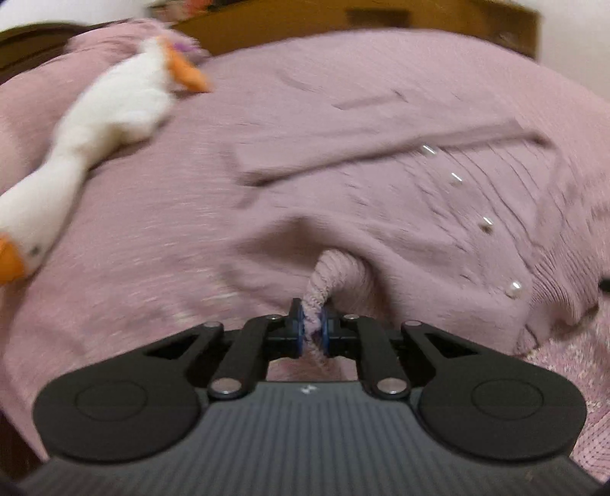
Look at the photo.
What's the distance from my viewpoint to the spot at [266, 9], in m?
=> Depth: 1.734 meters.
Is distance camera to the spot at [149, 140] smaller than 1.1 meters?
=> Yes
Looking at this photo, what's the depth of the spot at [369, 21], in m?
=> 1.997 meters, roughly.
Can you tell if the spot at [143, 235] is more than 0.2 meters away from the camera?
=> Yes
